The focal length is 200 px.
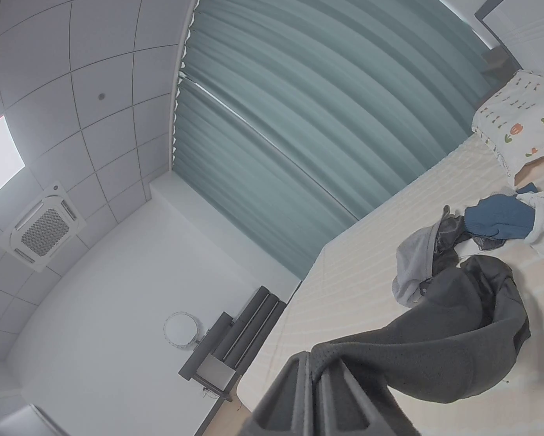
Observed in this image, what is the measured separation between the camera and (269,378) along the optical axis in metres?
0.81

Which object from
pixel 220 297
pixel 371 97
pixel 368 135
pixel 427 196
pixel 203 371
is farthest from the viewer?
pixel 220 297

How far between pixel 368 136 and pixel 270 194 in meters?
1.28

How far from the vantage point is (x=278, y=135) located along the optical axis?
6.110 ft

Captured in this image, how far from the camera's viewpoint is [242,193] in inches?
104.50

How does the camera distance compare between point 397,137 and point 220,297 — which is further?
point 220,297

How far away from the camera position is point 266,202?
249.9cm

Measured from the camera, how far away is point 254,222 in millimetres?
2893

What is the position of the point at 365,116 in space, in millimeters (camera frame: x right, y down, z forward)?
(657, -768, 1328)

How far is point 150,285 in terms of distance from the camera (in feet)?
8.83

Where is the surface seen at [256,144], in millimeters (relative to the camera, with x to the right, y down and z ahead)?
(-174, -755, 2069)

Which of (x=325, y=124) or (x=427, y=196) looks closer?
(x=427, y=196)

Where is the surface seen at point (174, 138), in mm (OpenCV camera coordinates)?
(-1447, -1167, 2842)

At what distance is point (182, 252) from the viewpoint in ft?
10.07

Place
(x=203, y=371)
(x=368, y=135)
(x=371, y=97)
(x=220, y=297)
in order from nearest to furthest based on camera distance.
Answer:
(x=371, y=97) → (x=368, y=135) → (x=203, y=371) → (x=220, y=297)

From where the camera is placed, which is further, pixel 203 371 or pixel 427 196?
pixel 203 371

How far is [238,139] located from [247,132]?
0.575ft

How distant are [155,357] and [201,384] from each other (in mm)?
724

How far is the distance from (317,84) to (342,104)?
0.816 feet

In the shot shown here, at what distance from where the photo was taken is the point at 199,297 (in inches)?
110.67

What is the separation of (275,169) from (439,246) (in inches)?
72.81

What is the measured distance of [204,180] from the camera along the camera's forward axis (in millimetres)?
2995

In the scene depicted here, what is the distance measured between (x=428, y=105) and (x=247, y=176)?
6.313ft
